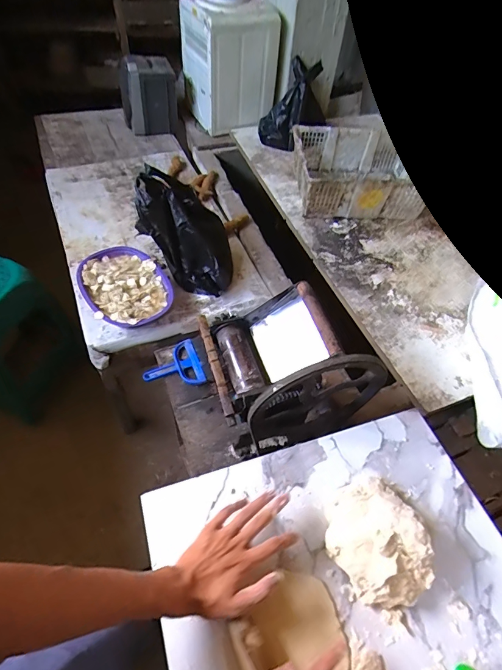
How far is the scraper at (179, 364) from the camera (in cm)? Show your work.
Edges: (142, 376), (206, 376)
Actual size ≈ 16.1 cm
Apparent size = 206 − 142 = 64 px
Focal length ≈ 390 px
Distance from the camera = focal length × actual size / apparent size = 390 × 16.1 / 64 = 98.1 cm
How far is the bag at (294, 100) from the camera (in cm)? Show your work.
Edges: (320, 60), (273, 148)
Actual size ≈ 40.1 cm
Apparent size = √((320 − 273)² + (148 − 60)²) = 100 px
Distance from the camera = focal length × actual size / apparent size = 390 × 40.1 / 100 = 156.4 cm
